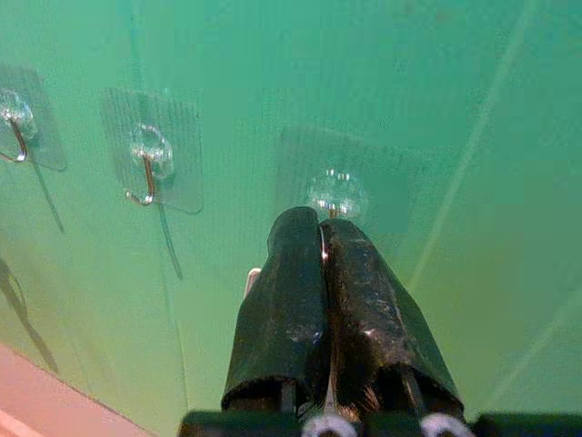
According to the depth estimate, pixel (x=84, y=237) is 24.9 cm from the camera.
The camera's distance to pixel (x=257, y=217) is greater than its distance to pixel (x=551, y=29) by 7.7 cm.
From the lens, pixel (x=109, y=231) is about 23.3 cm away.
